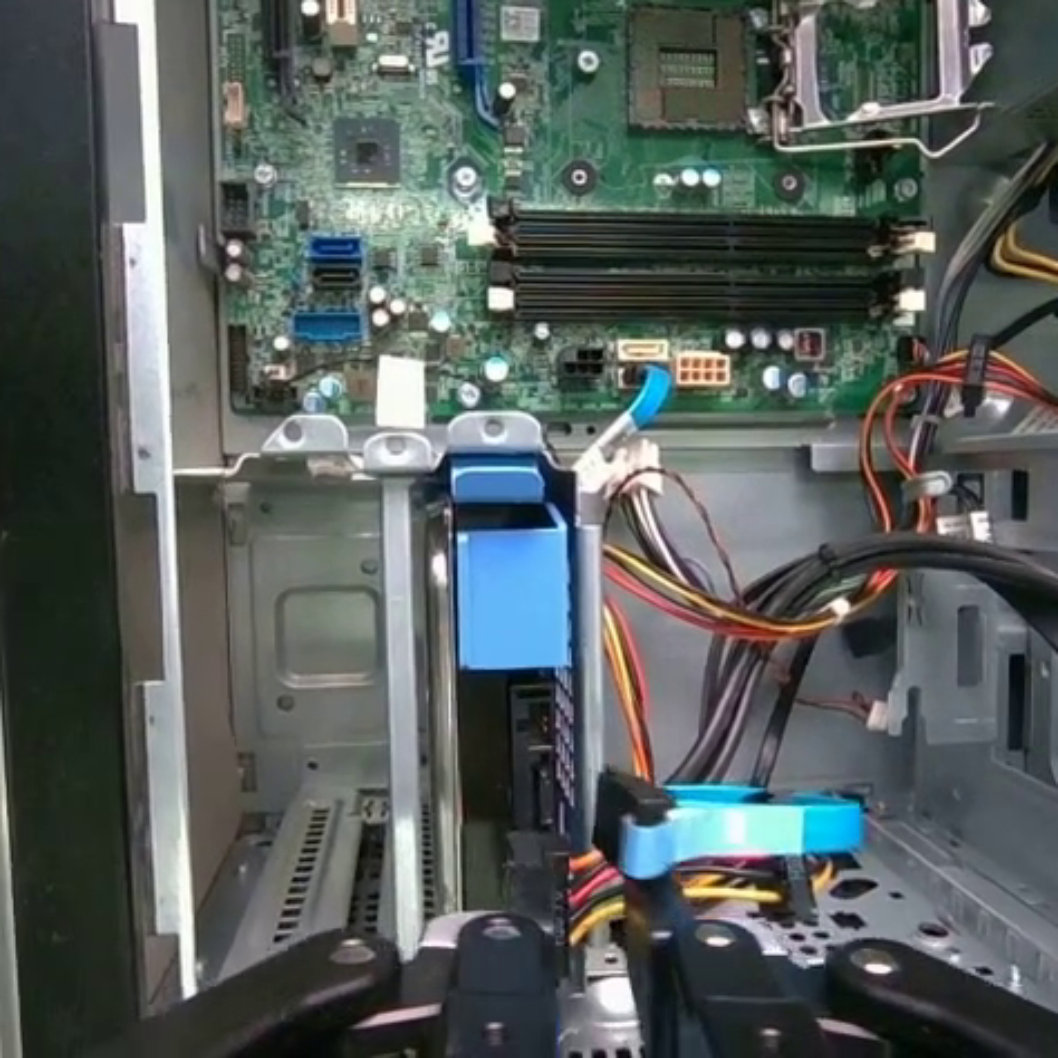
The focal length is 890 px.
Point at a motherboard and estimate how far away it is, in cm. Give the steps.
Pixel: (523, 188)
Endpoints: (219, 204), (920, 204)
Span in the image = 920 - 219 = 701 px
True span ~ 25.0 cm
Distance from the camera = focal length * true span / span in the image = 890 * 25.0 / 701 = 31.7 cm
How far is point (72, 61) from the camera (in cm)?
14.1
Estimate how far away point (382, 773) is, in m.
0.327
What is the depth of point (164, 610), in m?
0.153
